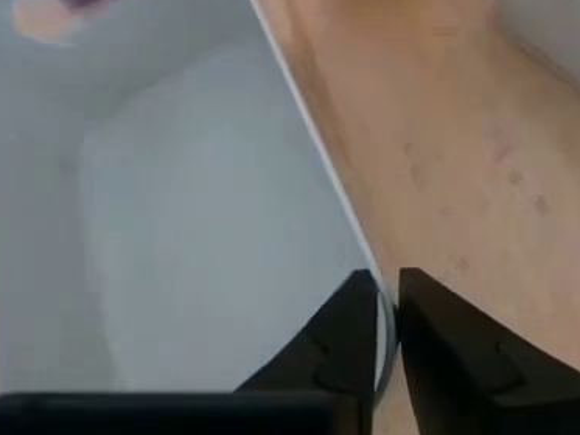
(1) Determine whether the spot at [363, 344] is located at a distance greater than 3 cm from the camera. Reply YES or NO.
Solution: YES
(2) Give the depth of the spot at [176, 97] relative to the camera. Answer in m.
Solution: 0.251 m
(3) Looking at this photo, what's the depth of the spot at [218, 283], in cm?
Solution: 21.4 cm
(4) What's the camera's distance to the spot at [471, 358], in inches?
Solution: 2.5 in
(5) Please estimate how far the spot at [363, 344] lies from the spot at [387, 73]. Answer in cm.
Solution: 16.8 cm
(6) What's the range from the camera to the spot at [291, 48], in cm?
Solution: 24.0 cm
